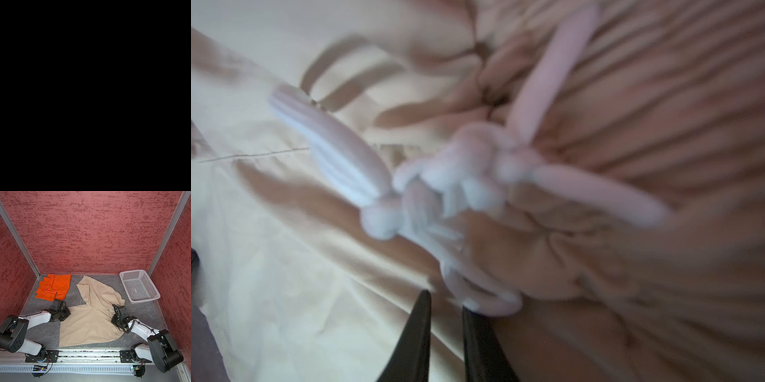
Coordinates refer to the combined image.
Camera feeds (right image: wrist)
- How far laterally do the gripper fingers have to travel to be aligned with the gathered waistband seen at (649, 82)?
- Right 4.6 centimetres
